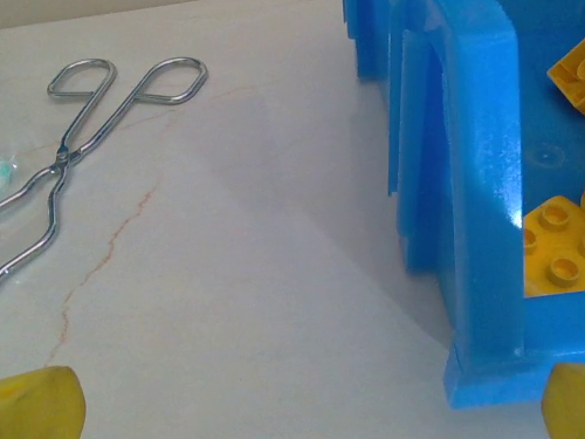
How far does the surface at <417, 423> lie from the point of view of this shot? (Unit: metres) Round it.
0.14 metres

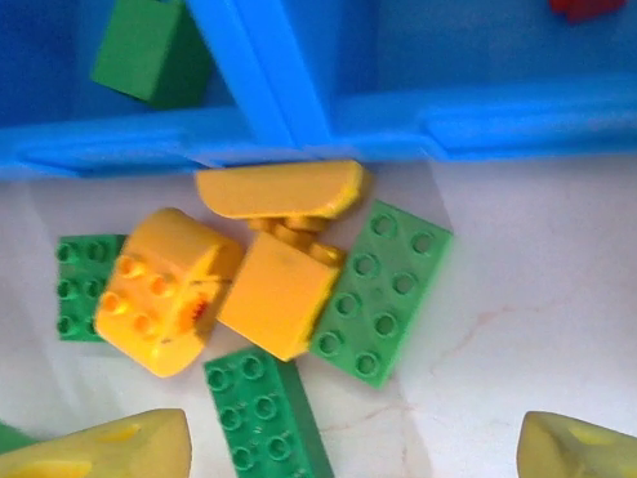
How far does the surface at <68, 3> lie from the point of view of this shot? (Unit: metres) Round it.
0.26 metres

